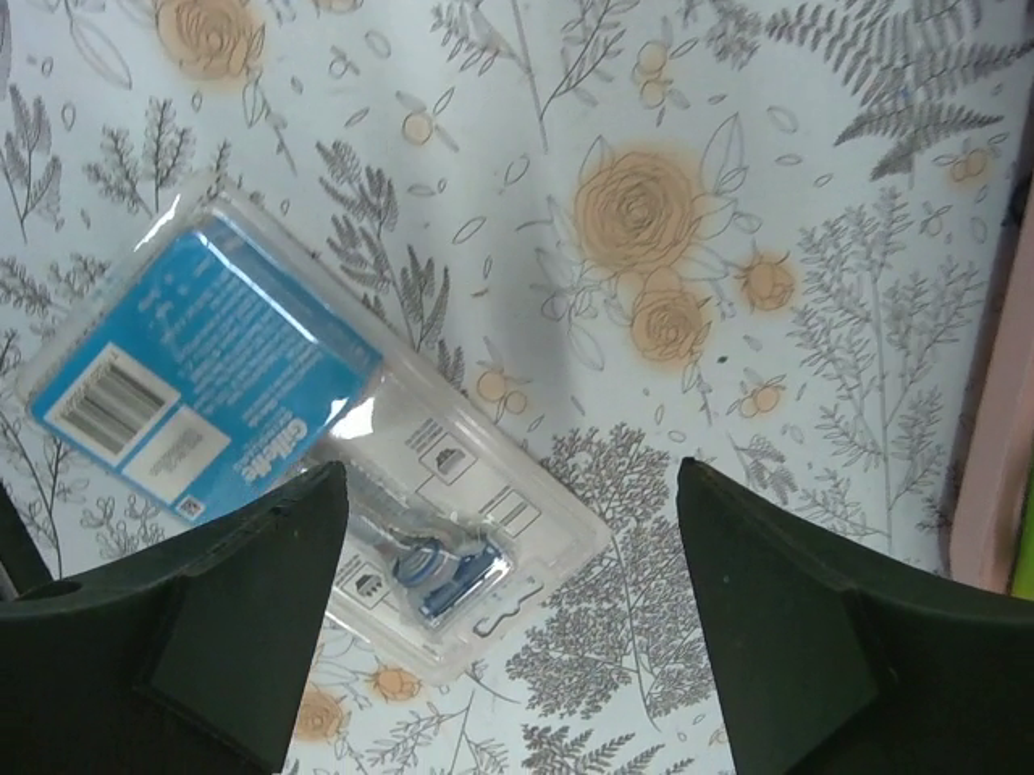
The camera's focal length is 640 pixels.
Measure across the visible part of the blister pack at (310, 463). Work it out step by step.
Real size ≈ 19.8 cm
Endpoints: (107, 275), (499, 637)
Size in pixels = √((499 − 107)² + (637 − 275)²) = 534 px
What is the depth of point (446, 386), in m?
0.226
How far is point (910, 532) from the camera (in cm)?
27.6
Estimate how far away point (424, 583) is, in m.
0.245
